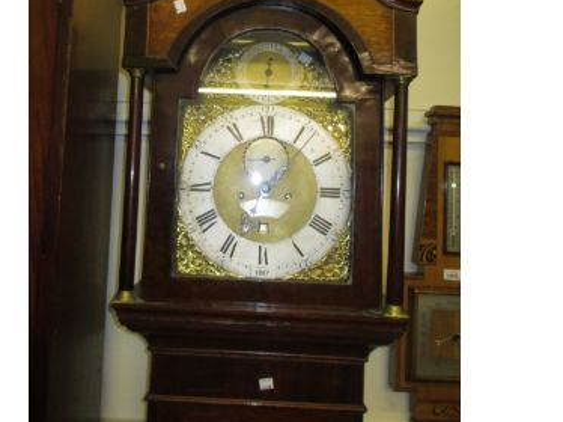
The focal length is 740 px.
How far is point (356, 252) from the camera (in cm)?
127.9
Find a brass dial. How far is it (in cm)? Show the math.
Pixel: (265, 192)
Edge pixels: (259, 106), (270, 278)
Apparent span = √((270 − 259)² + (278 − 106)²) = 172 px
Actual span ≈ 30.4 cm
Distance = focal length × actual span / apparent span = 740 × 30.4 / 172 = 130.8 cm
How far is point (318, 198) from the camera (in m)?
1.296
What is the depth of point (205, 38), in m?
1.306
